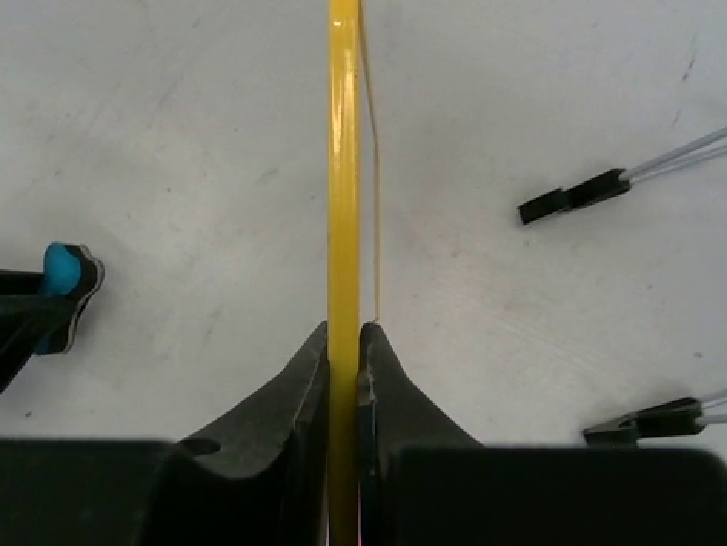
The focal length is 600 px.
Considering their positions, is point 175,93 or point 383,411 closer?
point 383,411

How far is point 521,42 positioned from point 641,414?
258mm

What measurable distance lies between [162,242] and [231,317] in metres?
0.075

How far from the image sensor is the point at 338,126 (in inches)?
4.42

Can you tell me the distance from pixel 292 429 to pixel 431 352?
322 mm

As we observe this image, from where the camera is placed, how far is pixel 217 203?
0.429 m

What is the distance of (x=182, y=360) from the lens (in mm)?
421

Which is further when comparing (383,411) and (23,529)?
(383,411)

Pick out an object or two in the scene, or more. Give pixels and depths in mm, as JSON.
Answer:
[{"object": "yellow strip", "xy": [341, 153], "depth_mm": 111}, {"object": "eraser", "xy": [65, 269], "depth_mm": 379}]

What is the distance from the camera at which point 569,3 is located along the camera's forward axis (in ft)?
1.345

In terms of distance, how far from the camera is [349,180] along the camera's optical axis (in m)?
0.111

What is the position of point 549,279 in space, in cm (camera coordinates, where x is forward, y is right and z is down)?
(39.3, 12.2, 0.4)

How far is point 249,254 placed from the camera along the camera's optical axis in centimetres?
42.2

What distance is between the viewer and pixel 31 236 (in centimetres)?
44.7

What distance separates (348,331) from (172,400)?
342mm

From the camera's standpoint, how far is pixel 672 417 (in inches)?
13.86

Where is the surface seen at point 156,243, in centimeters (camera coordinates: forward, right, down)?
(43.3, -14.8, -2.1)

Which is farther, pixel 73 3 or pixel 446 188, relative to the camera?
pixel 73 3
